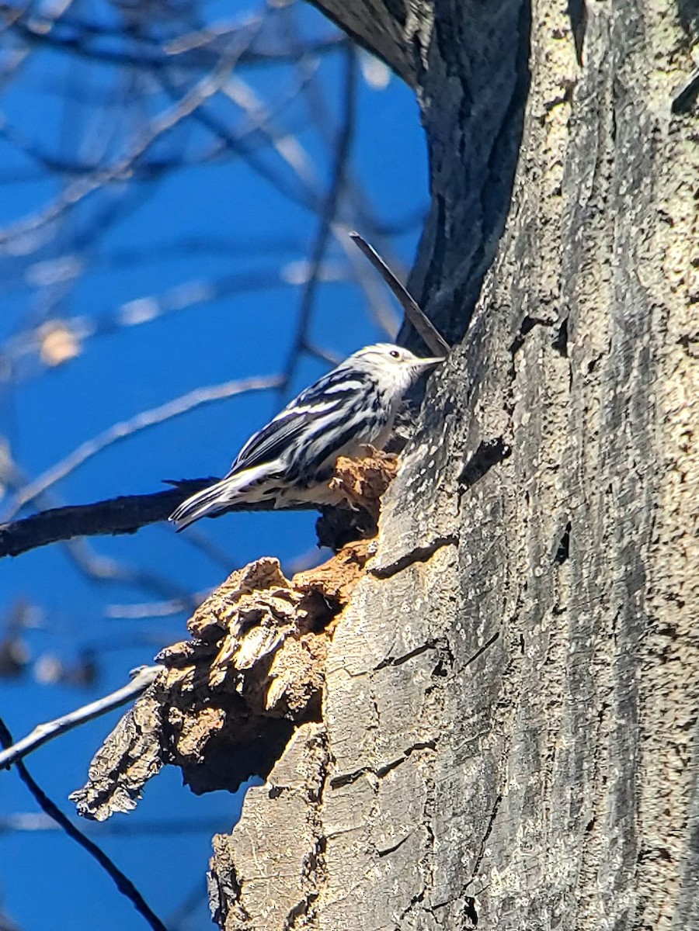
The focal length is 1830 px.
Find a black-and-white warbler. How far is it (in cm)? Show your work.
Location: (315, 434)
Edges: (179, 529), (442, 359)
Size in pixels = √((442 − 179)² + (529 − 359)²) = 313 px
Physical size ≈ 13.4 cm
Distance = focal length × physical size / size in pixels = 1830 × 13.4 / 313 = 78.3 cm
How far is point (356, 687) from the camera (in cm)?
49.2
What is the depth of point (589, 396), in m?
0.458
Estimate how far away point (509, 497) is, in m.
0.474
